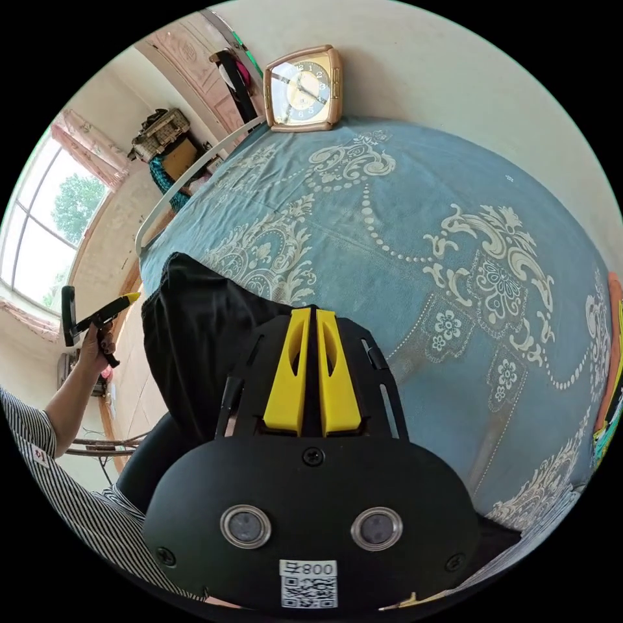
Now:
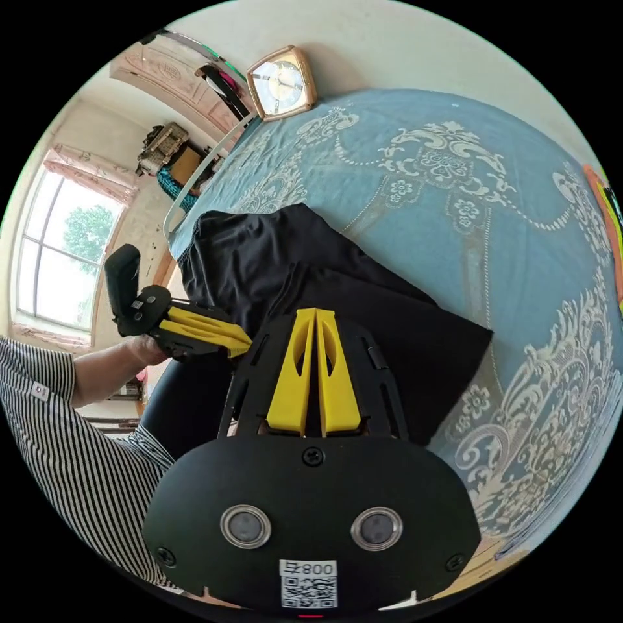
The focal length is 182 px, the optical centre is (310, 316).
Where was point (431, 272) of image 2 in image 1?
[445, 455]
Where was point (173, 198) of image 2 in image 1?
[161, 193]
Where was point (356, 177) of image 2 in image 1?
[391, 282]
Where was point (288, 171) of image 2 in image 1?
[291, 224]
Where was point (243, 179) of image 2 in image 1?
[231, 210]
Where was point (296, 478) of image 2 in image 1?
on the gripper
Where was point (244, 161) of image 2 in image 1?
[238, 180]
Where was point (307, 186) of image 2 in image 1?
[318, 269]
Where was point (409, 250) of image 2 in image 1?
[432, 429]
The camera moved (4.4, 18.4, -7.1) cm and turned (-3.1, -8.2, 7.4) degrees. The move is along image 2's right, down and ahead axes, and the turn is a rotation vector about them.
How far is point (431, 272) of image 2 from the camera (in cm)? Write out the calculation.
In image 1: (445, 455)
Lens distortion: too large to triangulate
Depth ≈ 19.0 cm
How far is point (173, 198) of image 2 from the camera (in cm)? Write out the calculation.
In image 1: (161, 193)
Lens distortion: too large to triangulate
Depth ≈ 166.9 cm
